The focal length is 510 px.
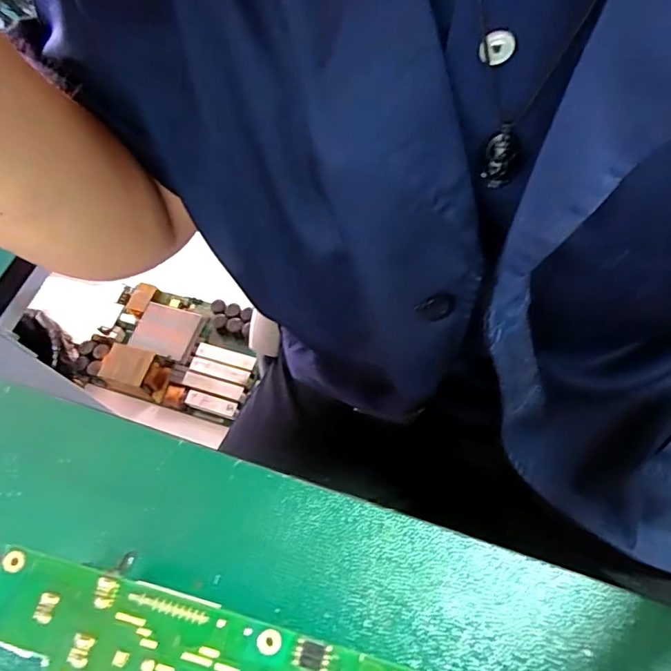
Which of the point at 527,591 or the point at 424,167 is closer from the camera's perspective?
the point at 424,167

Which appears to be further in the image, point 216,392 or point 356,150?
point 216,392

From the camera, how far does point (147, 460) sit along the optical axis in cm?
26.8

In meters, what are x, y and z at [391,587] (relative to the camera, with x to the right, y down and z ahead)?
(0.026, 0.116, 0.232)

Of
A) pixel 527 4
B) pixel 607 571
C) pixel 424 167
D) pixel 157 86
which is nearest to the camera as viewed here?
pixel 527 4

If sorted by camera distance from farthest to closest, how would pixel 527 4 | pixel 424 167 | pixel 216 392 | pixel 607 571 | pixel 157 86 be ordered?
pixel 216 392 > pixel 607 571 > pixel 157 86 > pixel 424 167 > pixel 527 4

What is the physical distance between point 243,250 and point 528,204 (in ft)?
0.555

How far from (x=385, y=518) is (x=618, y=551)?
0.890 feet

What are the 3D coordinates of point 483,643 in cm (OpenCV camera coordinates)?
(6.4, 13.4, 22.0)

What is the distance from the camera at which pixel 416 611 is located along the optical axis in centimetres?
22.7

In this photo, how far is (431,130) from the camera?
0.192m

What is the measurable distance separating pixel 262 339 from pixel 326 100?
35.4cm

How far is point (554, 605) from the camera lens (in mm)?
224

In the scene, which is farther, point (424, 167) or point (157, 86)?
point (157, 86)

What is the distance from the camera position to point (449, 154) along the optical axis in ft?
0.651

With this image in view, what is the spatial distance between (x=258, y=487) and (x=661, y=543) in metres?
0.347

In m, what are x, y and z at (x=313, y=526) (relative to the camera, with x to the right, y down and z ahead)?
(-0.011, 0.093, 0.247)

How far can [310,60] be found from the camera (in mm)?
193

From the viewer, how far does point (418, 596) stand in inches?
9.04

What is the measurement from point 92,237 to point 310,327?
0.473 feet

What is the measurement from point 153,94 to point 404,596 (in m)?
0.255

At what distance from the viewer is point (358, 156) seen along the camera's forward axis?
0.672 feet

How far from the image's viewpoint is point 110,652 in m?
0.174
